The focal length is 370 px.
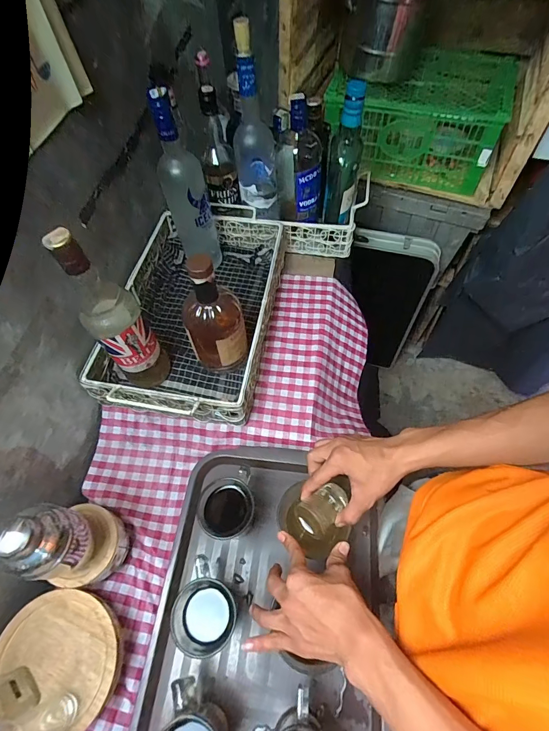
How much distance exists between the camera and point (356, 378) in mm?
721

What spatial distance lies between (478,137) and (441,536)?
0.885m

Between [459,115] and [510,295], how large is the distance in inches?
20.11

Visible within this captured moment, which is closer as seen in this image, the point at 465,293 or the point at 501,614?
the point at 501,614

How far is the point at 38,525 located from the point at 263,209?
0.639 m

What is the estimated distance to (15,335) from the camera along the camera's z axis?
442mm

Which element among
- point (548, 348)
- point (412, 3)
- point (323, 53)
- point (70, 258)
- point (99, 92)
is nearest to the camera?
point (70, 258)

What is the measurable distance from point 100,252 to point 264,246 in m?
0.331

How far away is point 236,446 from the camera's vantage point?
0.603m

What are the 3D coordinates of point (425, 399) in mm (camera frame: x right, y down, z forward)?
(576, 130, 1399)

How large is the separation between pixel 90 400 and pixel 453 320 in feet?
4.038

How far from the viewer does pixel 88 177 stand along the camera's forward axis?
0.534 m

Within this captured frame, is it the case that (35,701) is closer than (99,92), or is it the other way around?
(35,701)

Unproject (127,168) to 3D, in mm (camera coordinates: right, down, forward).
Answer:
(-246, -330, 612)

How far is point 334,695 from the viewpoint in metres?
0.456

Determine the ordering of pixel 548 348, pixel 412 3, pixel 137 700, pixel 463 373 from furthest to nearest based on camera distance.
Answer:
pixel 463 373
pixel 548 348
pixel 412 3
pixel 137 700

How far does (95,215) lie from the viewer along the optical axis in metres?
0.557

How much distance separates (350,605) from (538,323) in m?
1.110

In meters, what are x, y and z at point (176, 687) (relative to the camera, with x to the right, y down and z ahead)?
(-0.106, 0.349, 0.396)

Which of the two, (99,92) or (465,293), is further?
(465,293)

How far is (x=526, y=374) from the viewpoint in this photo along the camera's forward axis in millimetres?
1306

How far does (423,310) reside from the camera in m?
1.315

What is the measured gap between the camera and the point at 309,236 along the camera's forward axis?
2.457 ft
